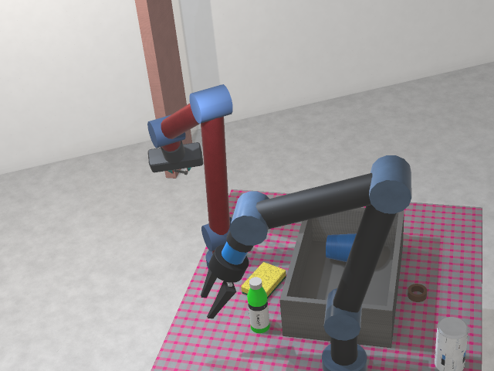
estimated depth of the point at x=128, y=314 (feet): 10.1
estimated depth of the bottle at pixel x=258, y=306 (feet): 6.1
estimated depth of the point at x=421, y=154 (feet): 12.6
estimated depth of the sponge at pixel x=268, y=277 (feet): 6.7
